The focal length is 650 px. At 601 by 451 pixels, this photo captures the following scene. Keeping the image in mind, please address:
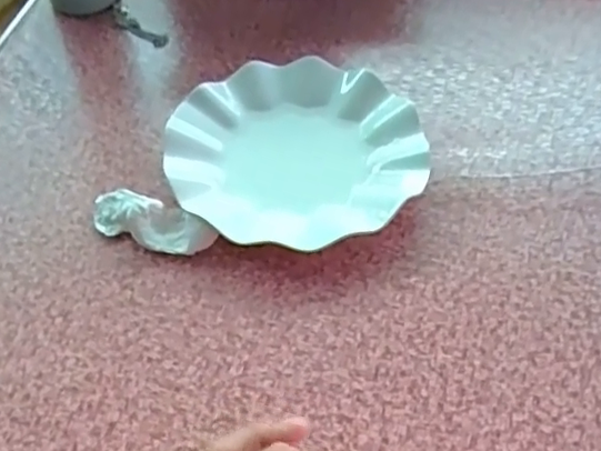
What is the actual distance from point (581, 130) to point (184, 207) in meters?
0.309

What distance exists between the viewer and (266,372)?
0.381 meters

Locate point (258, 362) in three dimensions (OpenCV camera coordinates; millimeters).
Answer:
(-25, 81, 385)

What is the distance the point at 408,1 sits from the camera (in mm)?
614

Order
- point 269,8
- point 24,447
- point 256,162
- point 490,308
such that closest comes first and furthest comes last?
point 24,447
point 490,308
point 256,162
point 269,8

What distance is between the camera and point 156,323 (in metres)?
0.402

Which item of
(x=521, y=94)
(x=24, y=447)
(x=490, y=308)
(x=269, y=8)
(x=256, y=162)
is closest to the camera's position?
(x=24, y=447)

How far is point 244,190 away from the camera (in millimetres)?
459

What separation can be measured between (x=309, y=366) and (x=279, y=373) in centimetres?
1.8

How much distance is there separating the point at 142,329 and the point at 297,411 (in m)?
0.109

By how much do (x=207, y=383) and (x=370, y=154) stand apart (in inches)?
8.02

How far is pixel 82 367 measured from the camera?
0.384 meters

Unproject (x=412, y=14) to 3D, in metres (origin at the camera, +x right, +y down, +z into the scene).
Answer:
(0.103, -0.193, 0.600)

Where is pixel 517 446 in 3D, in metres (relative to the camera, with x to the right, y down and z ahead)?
(0.117, 0.119, 0.354)

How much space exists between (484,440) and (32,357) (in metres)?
0.266

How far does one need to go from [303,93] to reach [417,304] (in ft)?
0.647

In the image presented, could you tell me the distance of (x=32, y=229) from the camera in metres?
0.448

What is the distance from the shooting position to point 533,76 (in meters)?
0.546

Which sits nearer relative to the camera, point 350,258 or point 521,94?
point 350,258

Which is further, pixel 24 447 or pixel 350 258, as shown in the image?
pixel 350 258

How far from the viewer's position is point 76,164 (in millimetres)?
487

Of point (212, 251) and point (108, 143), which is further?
point (108, 143)

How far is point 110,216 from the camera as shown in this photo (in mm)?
444
